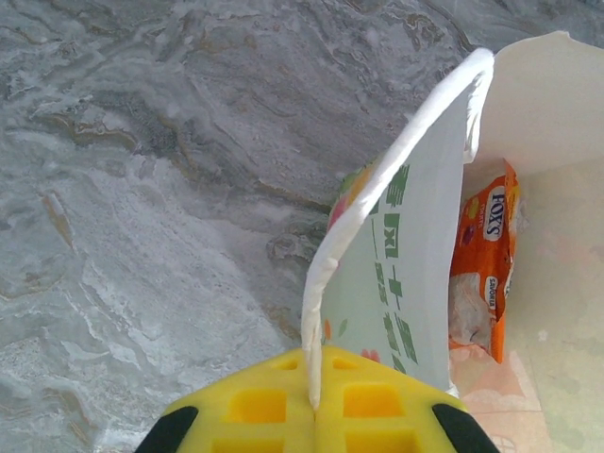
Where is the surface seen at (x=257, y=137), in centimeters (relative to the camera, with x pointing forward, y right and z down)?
(37.0, -4.9, -9.0)

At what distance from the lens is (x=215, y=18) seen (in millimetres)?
374

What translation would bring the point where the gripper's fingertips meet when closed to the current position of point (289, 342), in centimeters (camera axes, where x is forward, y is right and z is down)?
(26.0, -1.8, 7.4)

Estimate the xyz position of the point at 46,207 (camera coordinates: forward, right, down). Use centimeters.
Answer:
(31.3, -22.2, -1.7)

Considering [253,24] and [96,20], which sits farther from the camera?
[253,24]

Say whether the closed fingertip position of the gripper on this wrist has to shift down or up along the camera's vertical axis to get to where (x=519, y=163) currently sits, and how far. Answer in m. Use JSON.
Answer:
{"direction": "up", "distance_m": 0.079}

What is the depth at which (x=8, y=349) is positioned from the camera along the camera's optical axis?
294mm

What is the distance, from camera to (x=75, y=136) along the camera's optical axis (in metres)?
0.326

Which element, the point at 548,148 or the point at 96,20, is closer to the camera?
the point at 548,148

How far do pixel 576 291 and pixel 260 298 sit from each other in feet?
0.815

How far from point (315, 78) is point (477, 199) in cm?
21.4

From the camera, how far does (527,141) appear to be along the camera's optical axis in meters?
0.224

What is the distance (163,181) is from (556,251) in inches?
12.76

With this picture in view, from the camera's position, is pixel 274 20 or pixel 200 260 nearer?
pixel 200 260

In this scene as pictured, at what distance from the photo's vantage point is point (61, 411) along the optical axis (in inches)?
11.71

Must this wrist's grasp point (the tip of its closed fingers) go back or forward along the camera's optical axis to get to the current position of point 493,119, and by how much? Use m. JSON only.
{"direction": "forward", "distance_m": 0.110}

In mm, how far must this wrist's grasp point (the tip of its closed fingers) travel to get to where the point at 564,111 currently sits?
184

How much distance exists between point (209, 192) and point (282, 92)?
5.13 inches

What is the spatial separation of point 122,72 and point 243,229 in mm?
185

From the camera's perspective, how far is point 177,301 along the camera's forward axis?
0.331m

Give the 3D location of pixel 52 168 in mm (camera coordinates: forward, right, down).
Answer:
(318, -221, -51)

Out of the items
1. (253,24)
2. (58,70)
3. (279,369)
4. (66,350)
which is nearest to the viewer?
(279,369)

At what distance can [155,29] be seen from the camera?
35.6 centimetres

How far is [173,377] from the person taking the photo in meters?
0.322

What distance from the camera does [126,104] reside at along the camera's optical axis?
0.341 meters

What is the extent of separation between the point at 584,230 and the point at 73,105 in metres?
0.416

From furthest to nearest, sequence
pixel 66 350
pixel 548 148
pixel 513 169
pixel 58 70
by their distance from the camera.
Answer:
pixel 58 70 > pixel 66 350 > pixel 513 169 > pixel 548 148
